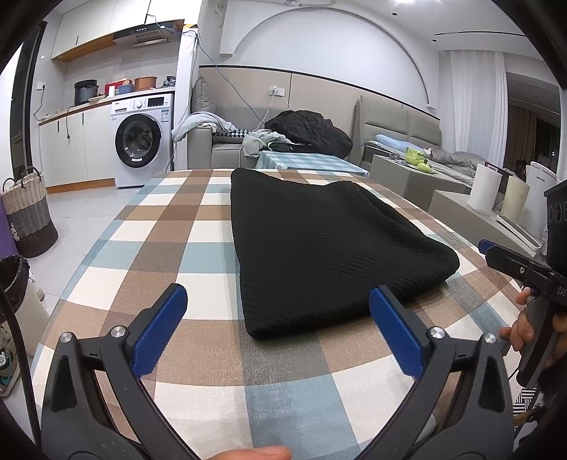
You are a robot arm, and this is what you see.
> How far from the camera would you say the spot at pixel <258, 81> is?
From the lens, the spot at pixel <258, 81> is about 2.45 m away.
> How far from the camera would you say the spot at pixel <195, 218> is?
From the lens, the spot at pixel <195, 218> is about 0.36 m away.
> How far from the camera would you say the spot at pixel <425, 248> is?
From the lens, the spot at pixel <425, 248> is about 0.29 m away.
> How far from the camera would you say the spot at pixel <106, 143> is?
From the lens, the spot at pixel <106, 143> is about 1.77 m away.
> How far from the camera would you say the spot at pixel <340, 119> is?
From the lens, the spot at pixel <340, 119> is about 2.94 m away.
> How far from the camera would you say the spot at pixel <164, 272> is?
From the lens, the spot at pixel <164, 272> is about 0.23 m away.
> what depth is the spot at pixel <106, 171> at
The camera sees the spot at pixel <106, 171> at a depth of 1.91 m.
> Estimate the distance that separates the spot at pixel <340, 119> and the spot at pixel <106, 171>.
The 3D distance between the spot at pixel <340, 119> and the spot at pixel <106, 171> comes to 3.25 m.
